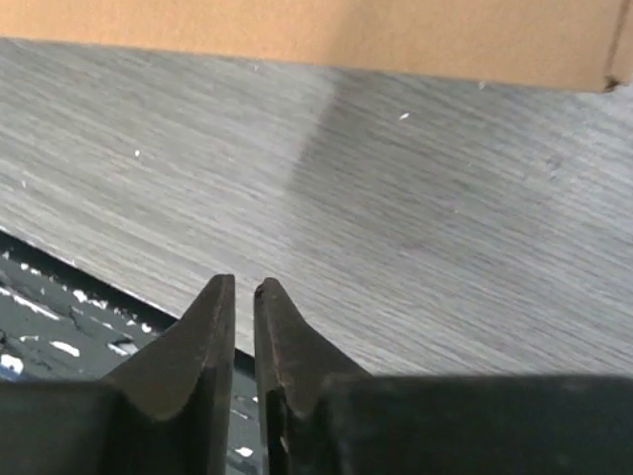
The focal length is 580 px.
Seen from the camera, the point at 459,73 lies at a depth of 13.5 cm.
The camera sees the point at 198,94 at a depth of 18.6 cm.
Along the camera's viewing axis, the point at 492,332 is 19.9 cm out.
The depth at the point at 151,473 is 4.9 cm.
From where the picture was taken, the point at 385,51 is about 13.6 cm away.
Between the point at 518,250 and the point at 76,397, the lens is nearest to the point at 76,397.
